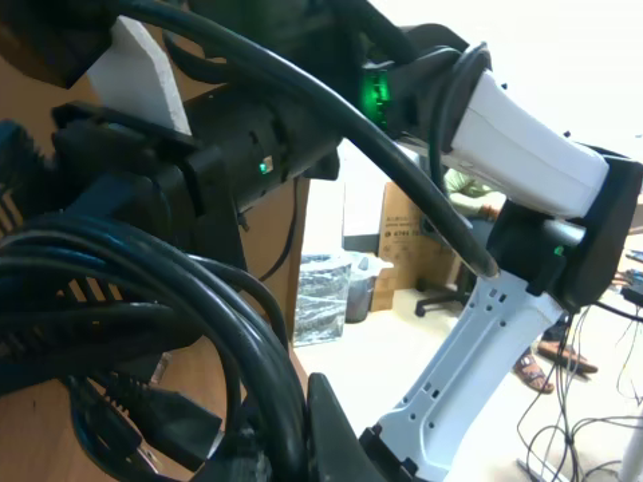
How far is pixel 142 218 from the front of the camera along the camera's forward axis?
133 mm

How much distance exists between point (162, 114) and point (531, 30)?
10.469 feet

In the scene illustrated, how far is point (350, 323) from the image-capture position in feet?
8.490

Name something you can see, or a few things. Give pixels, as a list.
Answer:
- thick black cords (210, 330)

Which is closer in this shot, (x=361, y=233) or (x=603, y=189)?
(x=603, y=189)

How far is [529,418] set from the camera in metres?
1.878

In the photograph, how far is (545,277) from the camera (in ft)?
1.226

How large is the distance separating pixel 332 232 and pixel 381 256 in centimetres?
44.5

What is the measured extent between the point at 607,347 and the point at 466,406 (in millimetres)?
2550

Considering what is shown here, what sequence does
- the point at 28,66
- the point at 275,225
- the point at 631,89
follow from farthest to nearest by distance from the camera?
the point at 631,89 > the point at 275,225 > the point at 28,66

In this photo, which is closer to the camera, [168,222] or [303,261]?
[168,222]

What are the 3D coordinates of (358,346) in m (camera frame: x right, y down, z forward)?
(0.197, 0.571, 2.375)

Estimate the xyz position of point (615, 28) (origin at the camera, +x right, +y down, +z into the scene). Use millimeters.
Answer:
(1910, -1382, 2894)

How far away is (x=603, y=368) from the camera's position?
225.8cm

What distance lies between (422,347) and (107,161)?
2.428m

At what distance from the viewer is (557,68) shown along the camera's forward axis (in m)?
2.905

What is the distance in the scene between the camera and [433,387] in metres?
0.404

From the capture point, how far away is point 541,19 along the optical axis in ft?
9.004
